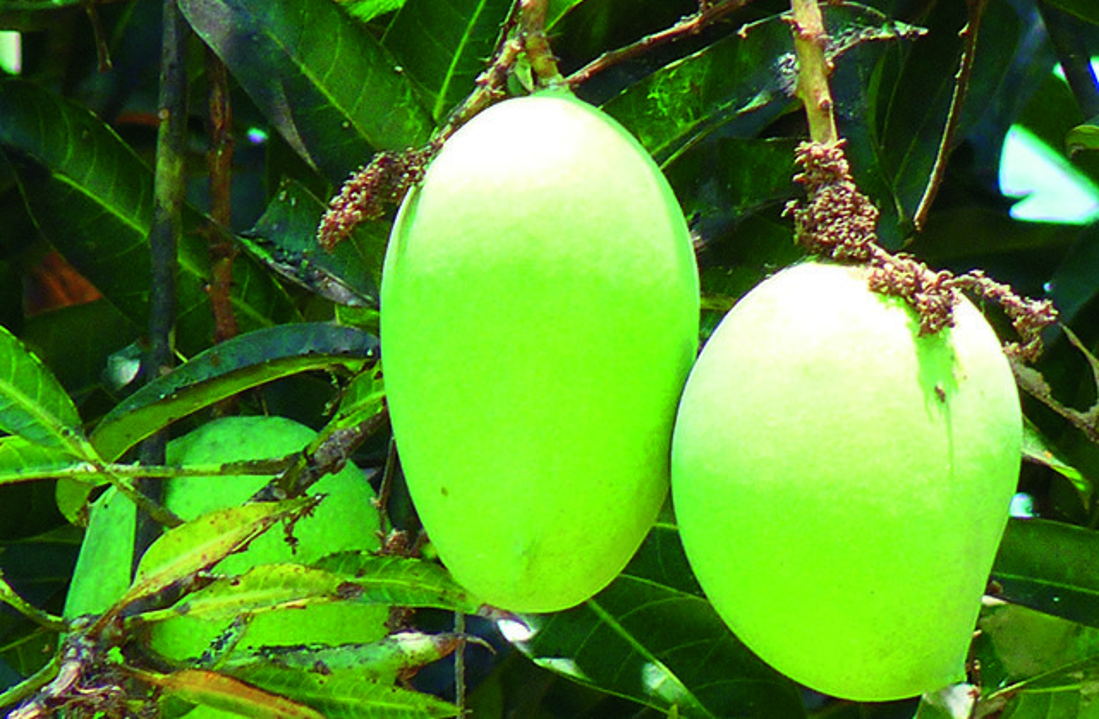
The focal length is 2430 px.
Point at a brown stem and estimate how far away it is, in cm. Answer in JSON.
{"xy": [220, 196], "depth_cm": 75.3}
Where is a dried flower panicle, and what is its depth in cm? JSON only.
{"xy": [900, 271], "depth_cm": 53.2}
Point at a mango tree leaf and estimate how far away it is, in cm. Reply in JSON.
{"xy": [321, 591], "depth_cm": 60.8}
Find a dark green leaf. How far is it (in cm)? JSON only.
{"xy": [232, 378], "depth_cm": 64.8}
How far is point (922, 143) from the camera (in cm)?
77.1
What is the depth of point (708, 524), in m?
0.525
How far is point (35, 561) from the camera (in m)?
0.818
